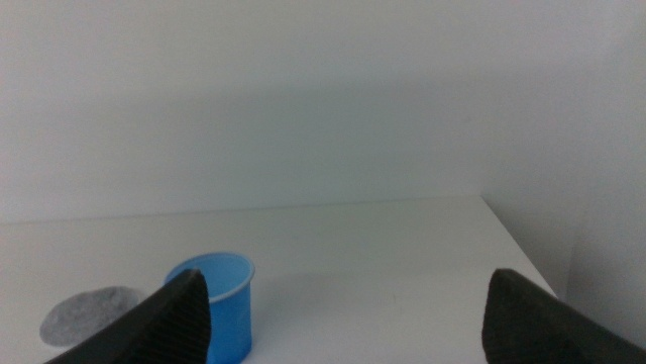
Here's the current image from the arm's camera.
Question: What's the approach-axis offset to the cup from the fingertips? Roughly is fine.
Answer: 24 centimetres

